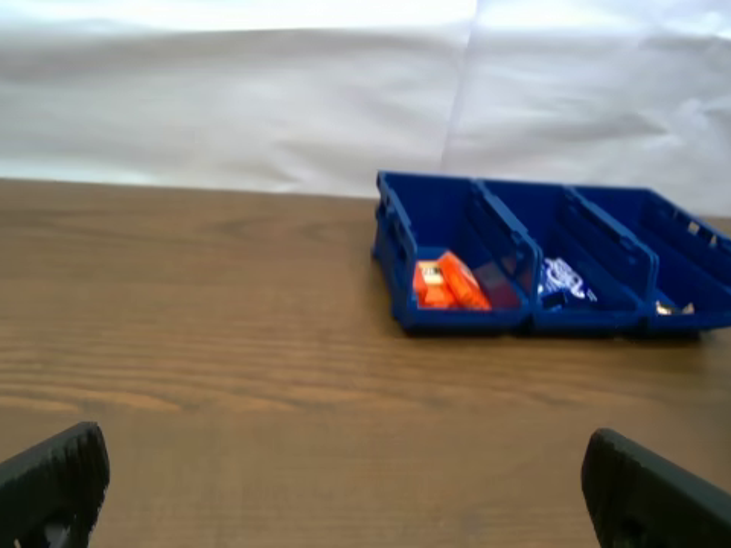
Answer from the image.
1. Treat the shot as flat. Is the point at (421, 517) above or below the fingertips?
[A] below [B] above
A
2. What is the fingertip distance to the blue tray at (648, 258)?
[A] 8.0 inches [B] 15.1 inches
B
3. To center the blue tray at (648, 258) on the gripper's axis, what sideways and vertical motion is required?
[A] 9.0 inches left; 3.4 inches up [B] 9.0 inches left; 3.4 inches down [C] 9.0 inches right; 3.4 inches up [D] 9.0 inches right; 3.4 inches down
D
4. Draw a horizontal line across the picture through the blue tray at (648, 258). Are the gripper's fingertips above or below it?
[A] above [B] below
B
